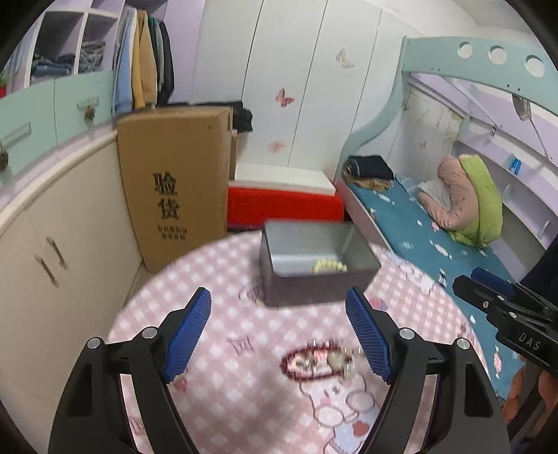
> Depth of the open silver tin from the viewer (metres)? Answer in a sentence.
There isn't an open silver tin in this view.
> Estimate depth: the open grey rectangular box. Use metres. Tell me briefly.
0.251 m, roughly.
